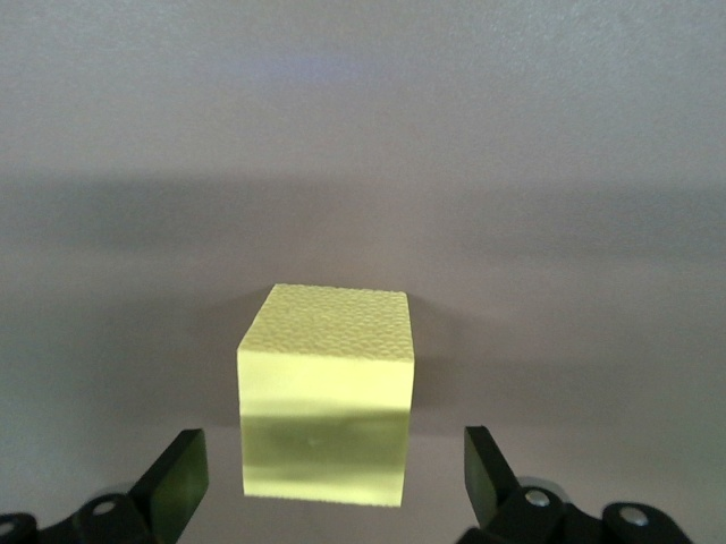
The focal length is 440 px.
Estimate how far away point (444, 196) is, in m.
0.17
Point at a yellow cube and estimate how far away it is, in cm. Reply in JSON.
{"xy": [324, 389], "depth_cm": 13.3}
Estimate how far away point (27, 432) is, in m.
0.22
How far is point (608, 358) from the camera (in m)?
0.20
